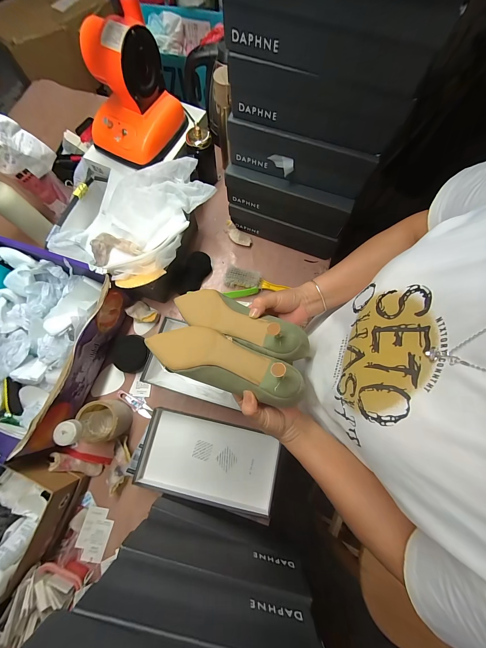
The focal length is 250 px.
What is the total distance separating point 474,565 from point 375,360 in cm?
15.1

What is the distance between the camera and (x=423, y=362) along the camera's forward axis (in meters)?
0.217

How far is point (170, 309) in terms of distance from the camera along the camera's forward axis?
672 mm

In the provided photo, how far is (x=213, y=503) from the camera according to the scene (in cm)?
53.7

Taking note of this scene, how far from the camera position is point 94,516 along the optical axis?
544mm

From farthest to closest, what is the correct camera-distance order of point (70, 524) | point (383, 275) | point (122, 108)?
point (122, 108) → point (70, 524) → point (383, 275)

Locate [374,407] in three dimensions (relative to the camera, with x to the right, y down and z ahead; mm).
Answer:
(125, 80, 235)

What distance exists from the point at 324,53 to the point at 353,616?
169.4 cm

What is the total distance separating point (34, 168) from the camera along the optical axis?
0.582 m

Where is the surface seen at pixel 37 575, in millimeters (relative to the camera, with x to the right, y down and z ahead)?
(-388, 475, 466)

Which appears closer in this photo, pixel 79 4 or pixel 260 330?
pixel 260 330

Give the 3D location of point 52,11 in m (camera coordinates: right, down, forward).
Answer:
(-0.800, -1.315, 1.038)

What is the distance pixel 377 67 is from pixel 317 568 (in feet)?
5.262

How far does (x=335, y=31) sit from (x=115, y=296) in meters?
0.586

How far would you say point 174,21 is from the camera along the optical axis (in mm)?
775

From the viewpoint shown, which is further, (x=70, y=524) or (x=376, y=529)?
(x=70, y=524)

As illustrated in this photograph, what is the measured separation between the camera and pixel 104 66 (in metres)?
0.524

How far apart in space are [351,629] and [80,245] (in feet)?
5.513

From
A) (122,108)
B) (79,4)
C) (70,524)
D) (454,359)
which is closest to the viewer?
(454,359)

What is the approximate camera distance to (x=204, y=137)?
648mm

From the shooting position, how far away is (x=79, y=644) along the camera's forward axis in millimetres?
253

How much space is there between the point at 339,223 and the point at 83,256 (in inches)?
26.46

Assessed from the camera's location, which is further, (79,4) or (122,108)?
(79,4)
